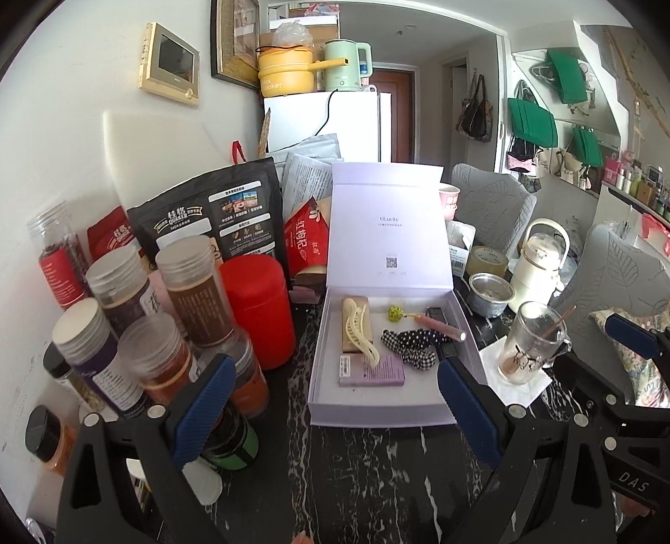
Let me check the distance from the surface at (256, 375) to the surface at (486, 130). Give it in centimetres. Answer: 232.2
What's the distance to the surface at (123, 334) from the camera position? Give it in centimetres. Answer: 16.1
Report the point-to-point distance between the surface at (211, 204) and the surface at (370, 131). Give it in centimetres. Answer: 83.8
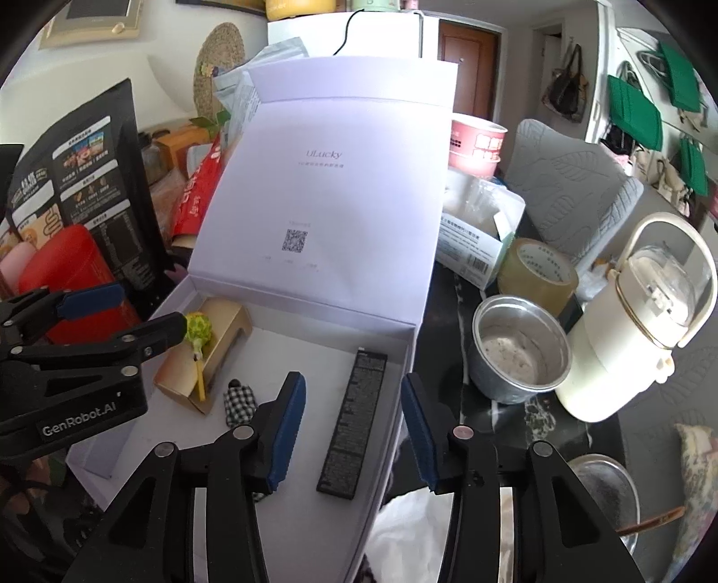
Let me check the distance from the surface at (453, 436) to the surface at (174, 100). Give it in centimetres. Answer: 61.1
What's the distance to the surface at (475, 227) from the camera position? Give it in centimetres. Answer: 27.5
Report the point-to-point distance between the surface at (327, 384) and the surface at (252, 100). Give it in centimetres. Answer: 39.7
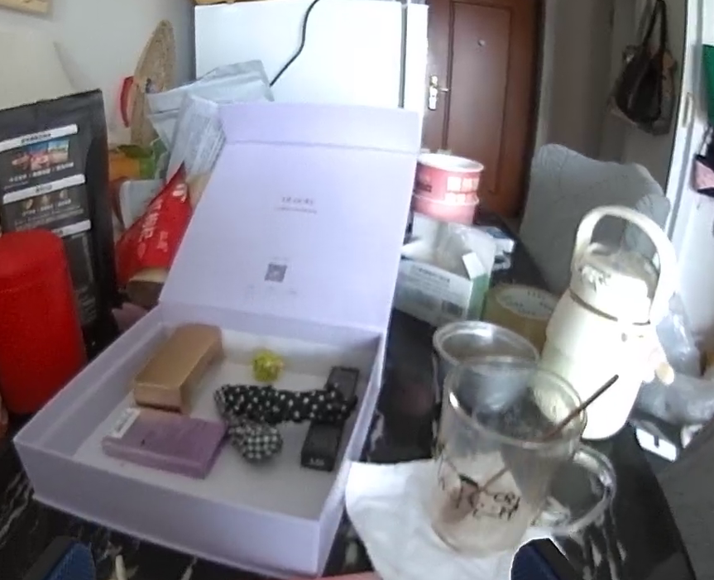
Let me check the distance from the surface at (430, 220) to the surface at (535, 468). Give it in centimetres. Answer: 39.3
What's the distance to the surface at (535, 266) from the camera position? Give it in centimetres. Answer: 84.4
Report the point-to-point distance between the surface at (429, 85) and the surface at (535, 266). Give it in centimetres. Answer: 334.5
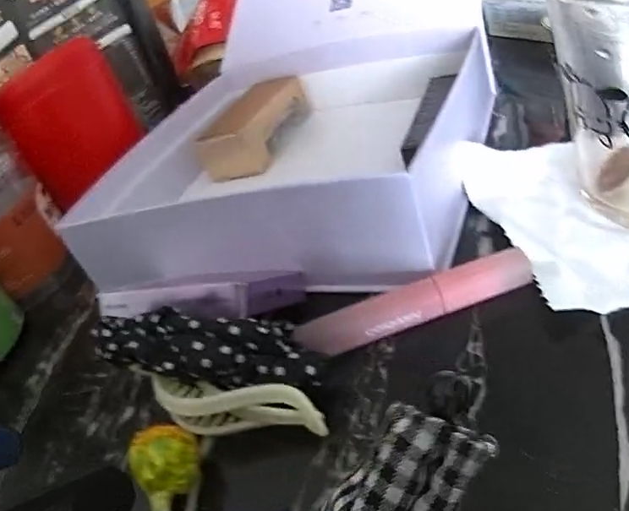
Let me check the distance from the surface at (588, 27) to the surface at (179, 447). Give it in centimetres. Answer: 21.6
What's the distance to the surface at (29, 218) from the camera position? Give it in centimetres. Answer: 34.0
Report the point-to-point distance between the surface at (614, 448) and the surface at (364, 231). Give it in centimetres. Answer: 12.7
